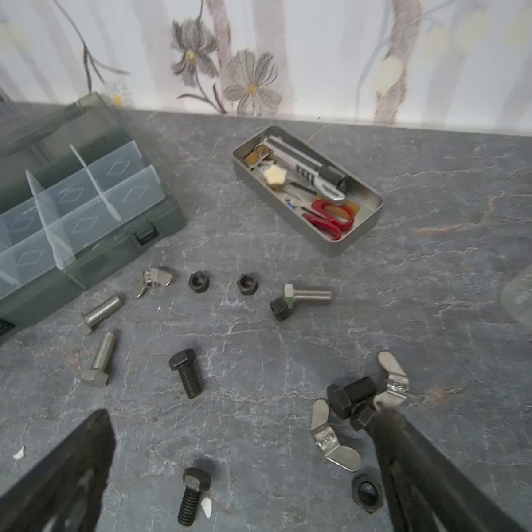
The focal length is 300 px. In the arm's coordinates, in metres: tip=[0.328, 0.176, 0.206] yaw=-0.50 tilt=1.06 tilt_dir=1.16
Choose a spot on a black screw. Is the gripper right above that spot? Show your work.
Black screw: at (194, 495)
Going straight down, the gripper lands at: (278, 453)
Offset right in the picture ≈ -0.069 m
Offset up in the picture ≈ -0.026 m
Picture right, in the arm's axes = (cos(yaw), sin(yaw)) = (cos(-0.50), sin(-0.50)) = (0.878, -0.479)
Picture up, in the arm's axes = (-sin(yaw), cos(yaw)) = (0.479, 0.878)
Move = offset right × picture right + offset up × picture up = -0.069 × (0.878, -0.479) + (-0.026) × (0.479, 0.878) = (-0.073, 0.010) m
Target = tip + move = (0.328, 0.176) + (-0.073, 0.010) = (0.255, 0.186) m
Length of the move = √((-0.073)² + 0.010²) = 0.074 m
Lined up (within 0.02 m)? 0.074 ≥ 0.02, so no
